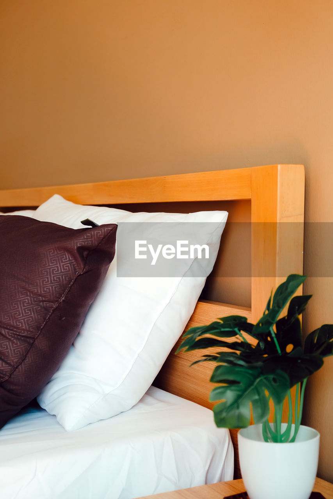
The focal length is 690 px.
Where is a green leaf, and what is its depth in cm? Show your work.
Position in the image: (245, 395)
Endpoints: (213, 407), (288, 381)
Apparent size = √((288 − 213)² + (407 − 381)²) = 79 px
Real size ≈ 11.3 cm
Depth = focal length × real size / apparent size = 690 × 11.3 / 79 = 98.7 cm
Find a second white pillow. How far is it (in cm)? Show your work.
Position in the image: (128, 312)
Endpoints: (76, 428), (168, 214)
Apparent size = √((168 − 76)² + (428 − 214)²) = 233 px
Real size ≈ 45.4 cm
Depth = focal length × real size / apparent size = 690 × 45.4 / 233 = 134.4 cm
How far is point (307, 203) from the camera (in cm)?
128.0
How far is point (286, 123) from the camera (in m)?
1.300
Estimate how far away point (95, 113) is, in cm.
187.3
